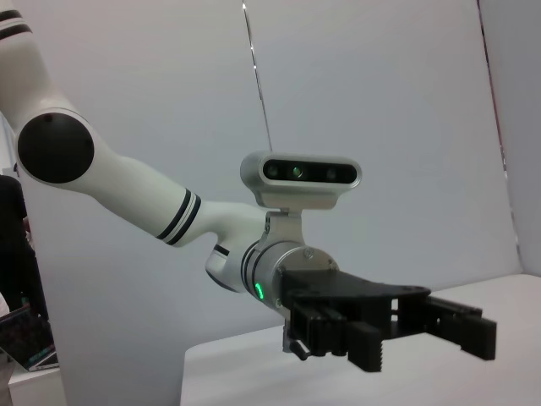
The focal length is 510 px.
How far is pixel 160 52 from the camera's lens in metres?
0.836

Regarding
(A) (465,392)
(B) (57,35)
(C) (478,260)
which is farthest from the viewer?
(C) (478,260)

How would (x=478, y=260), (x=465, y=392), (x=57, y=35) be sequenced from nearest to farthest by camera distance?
(x=465, y=392) < (x=57, y=35) < (x=478, y=260)

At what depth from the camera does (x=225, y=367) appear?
704mm

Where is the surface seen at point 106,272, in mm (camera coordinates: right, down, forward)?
(-275, 111, 832)

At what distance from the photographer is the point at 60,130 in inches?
18.43

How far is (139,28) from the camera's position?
0.830 meters

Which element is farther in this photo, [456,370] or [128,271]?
[128,271]

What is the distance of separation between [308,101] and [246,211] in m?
0.362

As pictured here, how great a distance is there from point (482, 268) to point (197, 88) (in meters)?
0.587

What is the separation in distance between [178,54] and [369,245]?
1.495 ft

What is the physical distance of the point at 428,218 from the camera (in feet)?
2.968

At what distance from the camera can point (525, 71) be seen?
2.679 feet

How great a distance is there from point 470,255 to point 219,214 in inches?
21.39

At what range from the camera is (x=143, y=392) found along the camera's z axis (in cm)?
83.8

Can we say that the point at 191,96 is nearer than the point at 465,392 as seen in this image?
No

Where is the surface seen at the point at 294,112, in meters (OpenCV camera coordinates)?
(0.031, -0.155, 0.870)

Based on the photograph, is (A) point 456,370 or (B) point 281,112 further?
(B) point 281,112

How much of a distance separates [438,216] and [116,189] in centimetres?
59.5

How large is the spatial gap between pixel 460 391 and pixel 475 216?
0.462 metres

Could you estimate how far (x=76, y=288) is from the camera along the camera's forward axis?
827 millimetres

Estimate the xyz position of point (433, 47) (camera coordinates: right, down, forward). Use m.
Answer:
(0.272, -0.272, 0.896)

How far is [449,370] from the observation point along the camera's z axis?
56.9 cm
